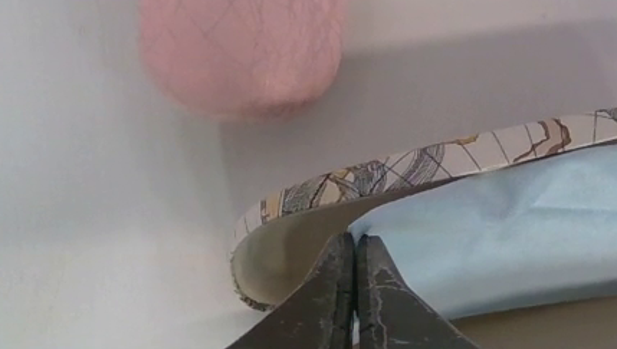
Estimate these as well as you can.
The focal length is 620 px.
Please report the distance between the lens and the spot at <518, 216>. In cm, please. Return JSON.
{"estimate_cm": 16.9}
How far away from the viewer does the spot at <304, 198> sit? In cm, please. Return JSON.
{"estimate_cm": 16.1}
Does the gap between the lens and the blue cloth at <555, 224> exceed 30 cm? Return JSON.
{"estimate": false}
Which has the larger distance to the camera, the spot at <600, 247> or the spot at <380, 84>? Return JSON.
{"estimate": "spot at <380, 84>"}
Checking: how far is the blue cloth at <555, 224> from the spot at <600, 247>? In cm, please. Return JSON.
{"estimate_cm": 1.9}
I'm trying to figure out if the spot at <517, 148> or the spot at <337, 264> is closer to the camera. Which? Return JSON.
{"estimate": "spot at <337, 264>"}
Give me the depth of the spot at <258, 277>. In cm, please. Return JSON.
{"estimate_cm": 18.1}
